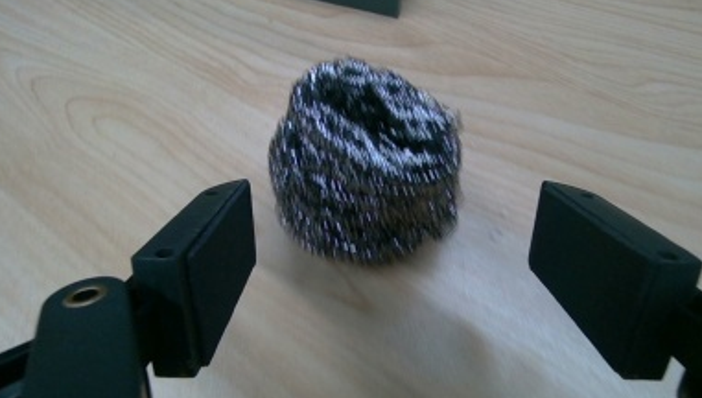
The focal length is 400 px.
Between the table @ x=616, y=81 and the point at x=393, y=301, which is at greater depth?
A. the table @ x=616, y=81 B. the point at x=393, y=301
A. the table @ x=616, y=81
Guess how far the point at x=336, y=83 is from the lens.
A. 0.237 m B. 0.110 m C. 0.052 m
B. 0.110 m
How far off is the point at x=175, y=225 from whoever took this picture?
A. 0.076 m B. 0.136 m
A. 0.076 m
